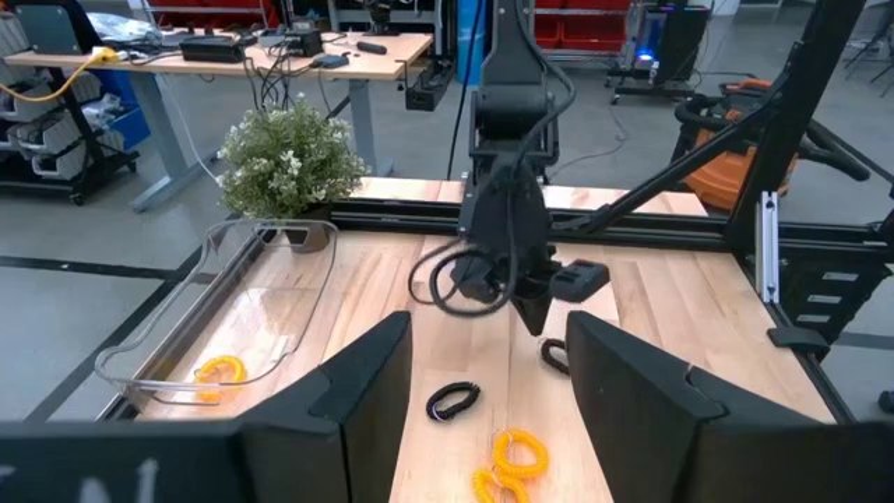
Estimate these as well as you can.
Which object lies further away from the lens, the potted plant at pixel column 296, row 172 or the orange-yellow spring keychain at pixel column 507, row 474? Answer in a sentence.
The potted plant is farther.
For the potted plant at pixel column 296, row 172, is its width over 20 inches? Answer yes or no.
no
